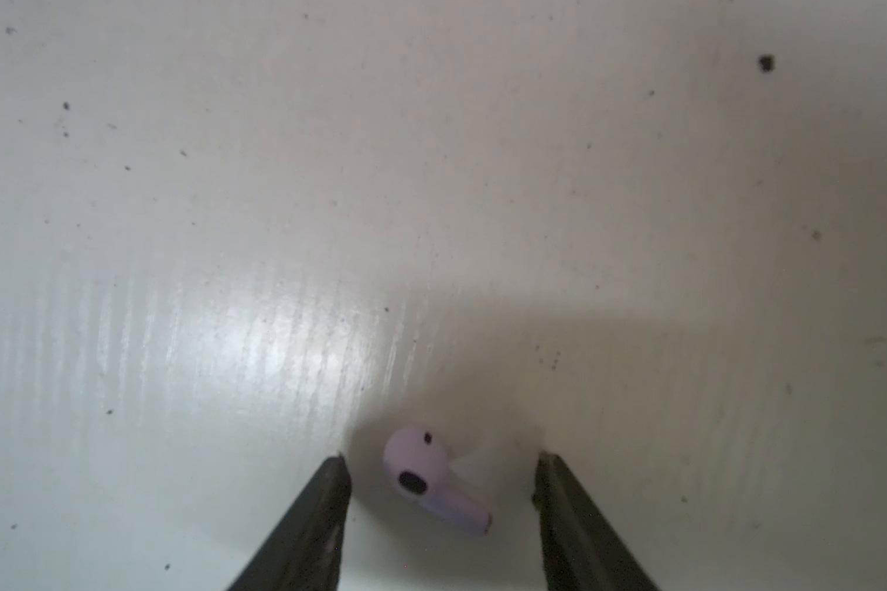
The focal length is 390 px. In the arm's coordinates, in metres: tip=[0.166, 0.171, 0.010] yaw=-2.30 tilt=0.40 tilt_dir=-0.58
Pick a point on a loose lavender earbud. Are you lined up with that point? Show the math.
Loose lavender earbud: pixel (422, 471)
Spot straight below the gripper: (436, 479)
Error right in the image ≈ -0.003 m
Error up in the image ≈ 0.003 m
Image right, in the arm's axes = (cos(yaw), sin(yaw)) = (cos(-2.30), sin(-2.30)) = (-0.666, -0.746)
Image up, in the arm's axes = (-sin(yaw), cos(yaw)) = (0.746, -0.666)
Move = error right × image right + error up × image up = -0.003 × (-0.666, -0.746) + 0.003 × (0.746, -0.666) = (0.004, 0.000) m
Goal = tip + move = (0.166, 0.171) + (0.004, 0.000) = (0.170, 0.171) m
Distance to move = √(0.004² + 0.000²) = 0.004 m
Lined up (within 0.02 m)? 0.004 < 0.02, so yes
